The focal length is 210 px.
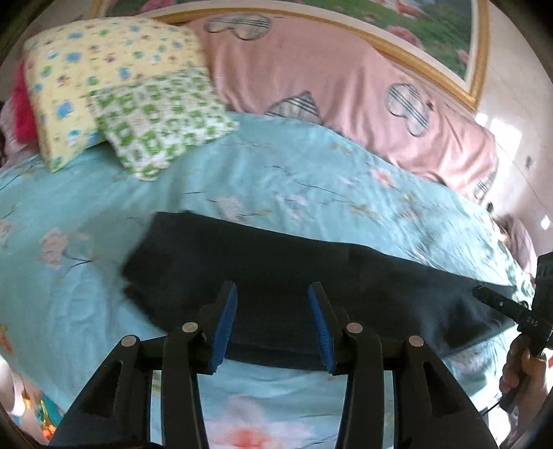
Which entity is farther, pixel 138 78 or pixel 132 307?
pixel 138 78

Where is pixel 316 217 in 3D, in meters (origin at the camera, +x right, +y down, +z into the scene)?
(0.075, -0.024, 0.348)

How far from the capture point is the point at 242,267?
0.670ft

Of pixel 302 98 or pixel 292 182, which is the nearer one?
pixel 292 182

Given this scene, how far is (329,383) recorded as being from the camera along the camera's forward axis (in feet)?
0.520

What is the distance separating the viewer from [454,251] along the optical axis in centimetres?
35.3

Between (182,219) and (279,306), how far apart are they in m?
0.138

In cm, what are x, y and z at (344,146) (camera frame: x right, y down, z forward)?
(22.0, -26.0, 58.5)

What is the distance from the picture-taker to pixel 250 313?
0.177 m

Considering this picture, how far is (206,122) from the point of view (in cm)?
44.4

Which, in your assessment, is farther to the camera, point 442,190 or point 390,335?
point 442,190

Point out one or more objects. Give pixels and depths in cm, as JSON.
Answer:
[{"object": "teal floral bedspread", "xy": [276, 172], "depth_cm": 42.7}]

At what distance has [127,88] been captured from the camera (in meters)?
0.283

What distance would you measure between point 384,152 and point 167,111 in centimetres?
65.7

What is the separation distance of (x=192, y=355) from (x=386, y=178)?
0.638m

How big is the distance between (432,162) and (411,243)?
1.578 feet

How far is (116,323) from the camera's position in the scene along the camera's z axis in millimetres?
151

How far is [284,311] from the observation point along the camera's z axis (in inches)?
7.27
